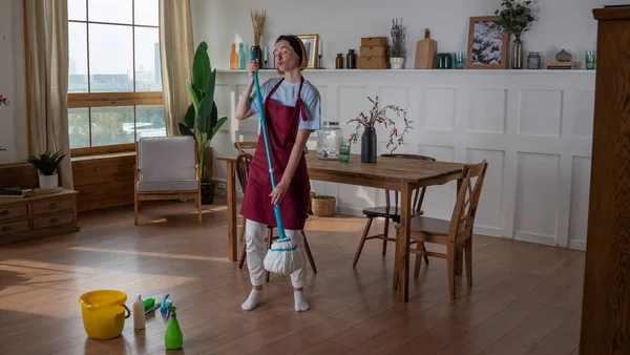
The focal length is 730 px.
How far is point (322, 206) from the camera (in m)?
6.895
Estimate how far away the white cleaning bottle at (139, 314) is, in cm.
378.7
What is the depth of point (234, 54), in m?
7.750
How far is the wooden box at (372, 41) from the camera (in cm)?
662.5
